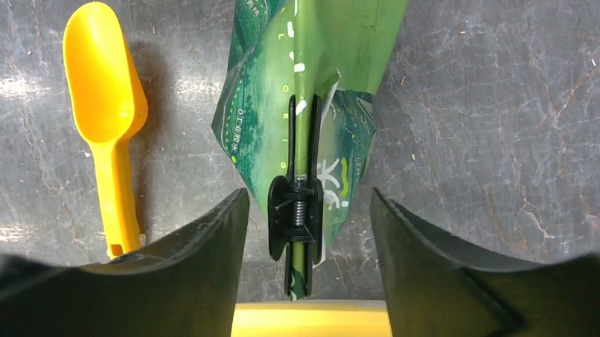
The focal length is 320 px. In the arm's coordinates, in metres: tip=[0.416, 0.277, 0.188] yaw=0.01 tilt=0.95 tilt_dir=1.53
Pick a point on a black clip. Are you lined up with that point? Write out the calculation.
Black clip: at (296, 193)
Where the gripper would land if lowered straight down: (309, 197)
Error right in the picture ≈ -0.007 m
Error up in the picture ≈ 0.002 m
Picture right, in the arm's axes = (cos(yaw), sin(yaw)) = (cos(0.01), sin(0.01)) = (1.000, 0.010)
Picture up, in the arm's axes = (-sin(yaw), cos(yaw)) = (-0.010, 1.000)
Move = error right · picture right + error up · picture up = -0.007 · (1.000, 0.010) + 0.002 · (-0.010, 1.000) = (-0.007, 0.002) m
Target = tip + move = (0.416, 0.277) + (-0.007, 0.002) = (0.409, 0.279) m
Distance to move = √((-0.007)² + 0.002²) = 0.007 m
Lined up (within 0.02 m)? 0.007 < 0.02, so yes
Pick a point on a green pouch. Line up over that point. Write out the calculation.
Green pouch: at (316, 26)
Where the gripper would land if lowered straight down: (309, 197)
Error right in the picture ≈ 0.002 m
Error up in the picture ≈ 0.070 m
Picture right, in the arm's axes = (cos(yaw), sin(yaw)) = (cos(0.01), sin(0.01)) = (1.000, 0.010)
Picture up, in the arm's axes = (-sin(yaw), cos(yaw)) = (-0.010, 1.000)
Move = error right · picture right + error up · picture up = 0.002 · (1.000, 0.010) + 0.070 · (-0.010, 1.000) = (0.001, 0.070) m
Target = tip + move = (0.416, 0.277) + (0.001, 0.070) = (0.417, 0.347) m
Distance to move = √(0.001² + 0.070²) = 0.070 m
Lined up before moving (within 0.02 m)? 0.070 ≥ 0.02, so no
